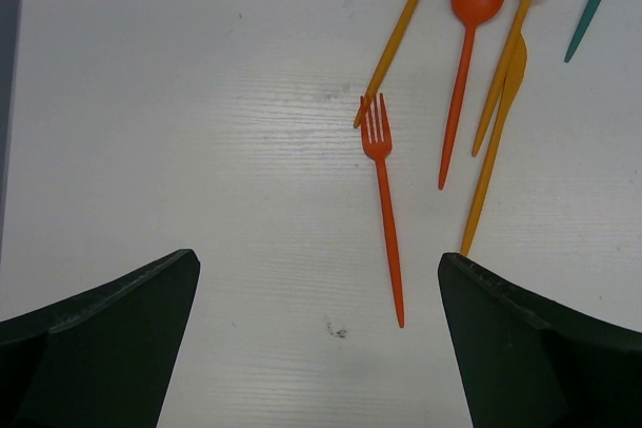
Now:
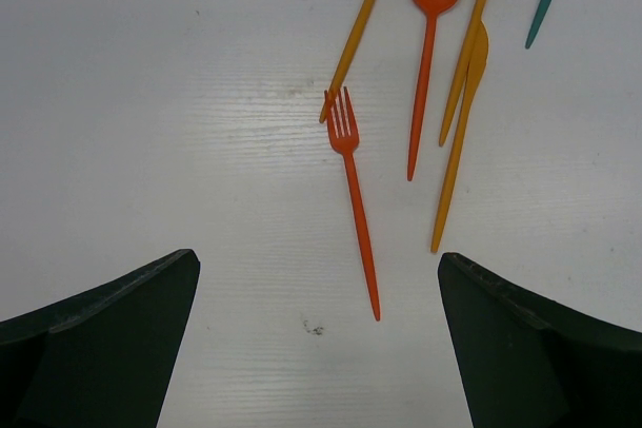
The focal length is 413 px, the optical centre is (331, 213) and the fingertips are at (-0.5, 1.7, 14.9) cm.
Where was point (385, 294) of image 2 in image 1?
[410, 301]
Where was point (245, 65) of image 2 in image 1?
[283, 69]
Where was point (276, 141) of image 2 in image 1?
[309, 144]
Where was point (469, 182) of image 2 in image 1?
[500, 194]
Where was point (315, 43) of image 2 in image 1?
[353, 50]
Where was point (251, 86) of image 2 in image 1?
[288, 89]
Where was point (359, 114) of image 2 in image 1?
[393, 121]
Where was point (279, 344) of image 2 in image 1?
[302, 344]
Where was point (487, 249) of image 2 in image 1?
[517, 261]
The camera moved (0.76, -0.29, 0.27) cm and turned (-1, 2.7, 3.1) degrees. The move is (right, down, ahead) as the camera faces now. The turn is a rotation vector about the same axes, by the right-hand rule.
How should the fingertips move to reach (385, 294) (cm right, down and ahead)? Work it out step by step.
Match in image 1: (410, 301)
Lens distortion: small
With the camera's turn undone = (410, 301) rotated by (1, -2.7, -3.1) degrees = (394, 289)
Disparity in x = 394 - 385 = 9 px, too small to triangulate
Depth by eye ≈ 31.1 cm
Right of the camera = (x - centre x) × depth / focal length = (385 - 331) × 31.1 / 413 = 4.1 cm
Down from the camera = (y - centre y) × depth / focal length = (294 - 213) × 31.1 / 413 = 6.1 cm
Offset = (right, down, depth) - fingertips = (4.1, 6.1, 31.1) - (-0.5, 1.7, 14.9) = (4.6, 4.4, 16.2) cm
Between the fingers? no
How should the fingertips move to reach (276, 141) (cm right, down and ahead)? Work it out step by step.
Match in image 1: (309, 144)
Lens distortion: small
With the camera's turn undone = (309, 144) rotated by (1, -2.7, -3.1) degrees = (285, 138)
Disparity in x = 285 - 276 = 9 px, too small to triangulate
Depth by eye ≈ 31.8 cm
Right of the camera = (x - centre x) × depth / focal length = (276 - 331) × 31.8 / 413 = -4.2 cm
Down from the camera = (y - centre y) × depth / focal length = (141 - 213) × 31.8 / 413 = -5.5 cm
Offset = (right, down, depth) - fingertips = (-4.2, -5.5, 31.8) - (-0.5, 1.7, 14.9) = (-3.7, -7.2, 16.9) cm
Between the fingers? no
